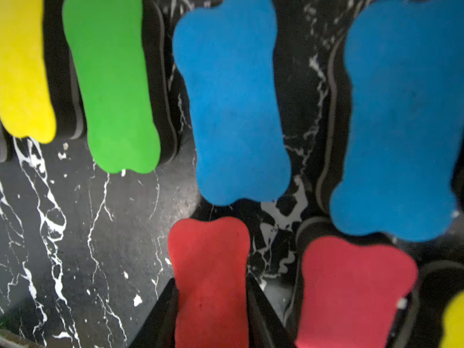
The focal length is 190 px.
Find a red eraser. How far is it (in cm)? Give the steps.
Location: (207, 247)
Endpoints: (175, 282), (245, 282)
Size in pixels = 245 - 175 = 70 px
True size ≈ 2.9 cm
Distance = focal length × true size / size in pixels = 190 × 2.9 / 70 = 7.9 cm
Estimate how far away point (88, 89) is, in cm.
8.9
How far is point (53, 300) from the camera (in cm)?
16.8
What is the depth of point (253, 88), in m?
0.072
